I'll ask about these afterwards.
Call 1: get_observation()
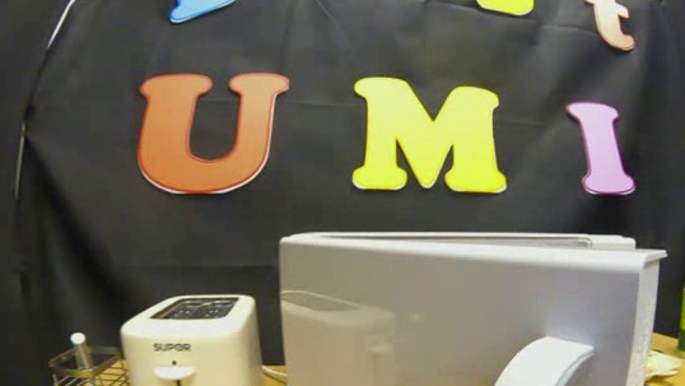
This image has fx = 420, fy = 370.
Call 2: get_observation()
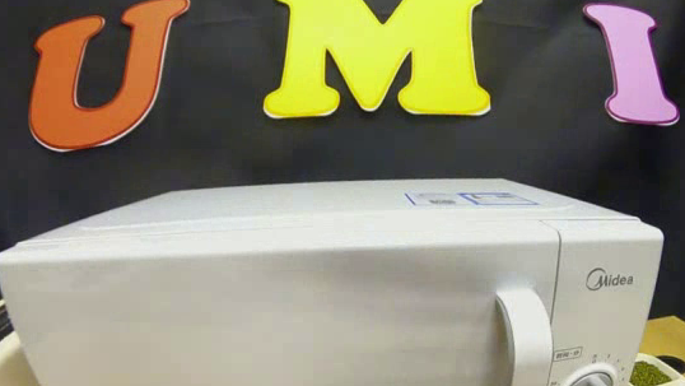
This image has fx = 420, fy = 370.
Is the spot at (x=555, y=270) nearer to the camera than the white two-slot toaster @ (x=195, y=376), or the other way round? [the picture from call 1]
the spot at (x=555, y=270)
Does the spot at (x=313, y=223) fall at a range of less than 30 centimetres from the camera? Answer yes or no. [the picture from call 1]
no
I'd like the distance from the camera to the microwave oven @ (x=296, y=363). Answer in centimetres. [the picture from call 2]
18 centimetres
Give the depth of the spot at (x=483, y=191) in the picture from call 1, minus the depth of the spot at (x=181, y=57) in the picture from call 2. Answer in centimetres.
26 centimetres
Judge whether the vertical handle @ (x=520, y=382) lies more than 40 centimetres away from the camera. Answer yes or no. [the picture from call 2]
no
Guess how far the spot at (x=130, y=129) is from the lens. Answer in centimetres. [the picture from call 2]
56 centimetres
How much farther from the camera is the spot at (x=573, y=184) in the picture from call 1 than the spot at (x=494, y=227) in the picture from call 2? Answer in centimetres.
65 centimetres
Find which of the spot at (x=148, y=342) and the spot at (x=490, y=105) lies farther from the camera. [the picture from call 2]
the spot at (x=490, y=105)
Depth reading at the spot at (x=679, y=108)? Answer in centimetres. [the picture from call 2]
55 centimetres
